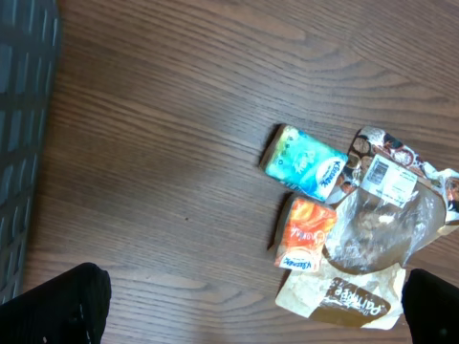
**Is the white barcode label at column 389, row 182 inside 10cm of the manipulator's finger tips? Reply YES or NO.**
NO

